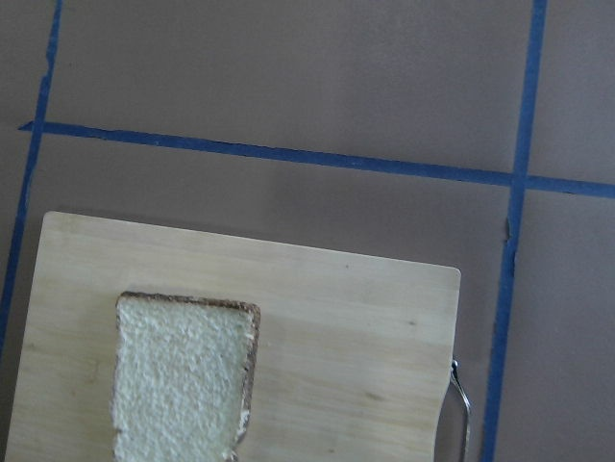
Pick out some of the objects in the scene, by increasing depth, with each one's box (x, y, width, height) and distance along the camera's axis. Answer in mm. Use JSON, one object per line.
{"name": "wooden cutting board", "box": [6, 213, 453, 249], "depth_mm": 333}
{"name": "white bread slice", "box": [111, 293, 148, 169], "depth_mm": 346}

